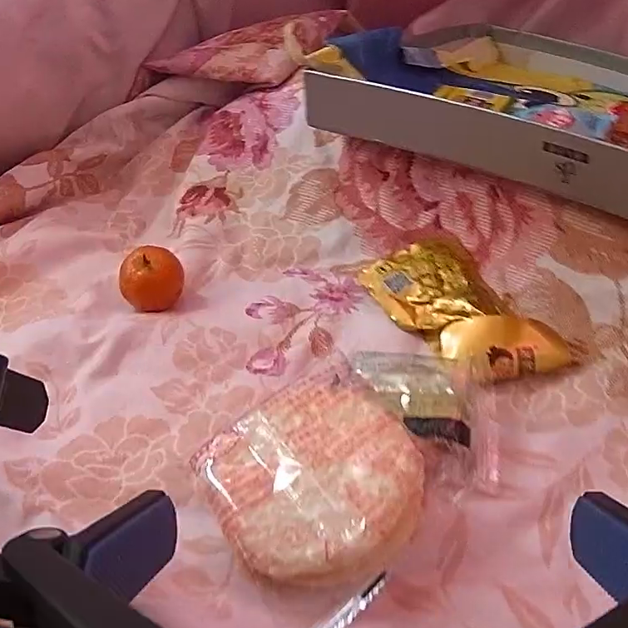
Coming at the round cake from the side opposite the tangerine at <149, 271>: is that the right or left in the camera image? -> Right.
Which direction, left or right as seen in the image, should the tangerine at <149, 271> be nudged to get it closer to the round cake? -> Right.
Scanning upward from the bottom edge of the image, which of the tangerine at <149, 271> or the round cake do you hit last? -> The tangerine.
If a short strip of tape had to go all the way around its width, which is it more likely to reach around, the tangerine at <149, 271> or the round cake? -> The tangerine.
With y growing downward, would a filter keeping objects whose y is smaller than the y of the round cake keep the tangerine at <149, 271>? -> Yes.
